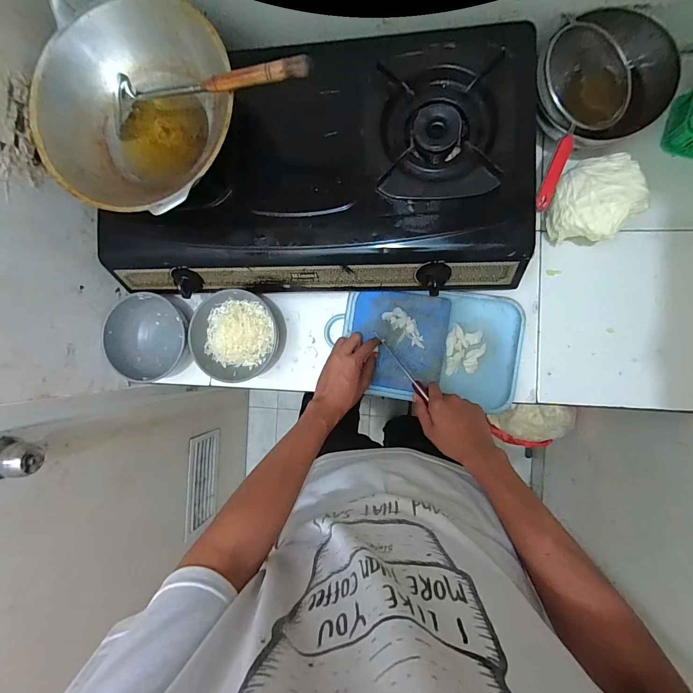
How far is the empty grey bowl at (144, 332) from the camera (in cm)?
68.1
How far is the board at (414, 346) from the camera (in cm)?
63.5
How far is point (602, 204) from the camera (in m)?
0.522
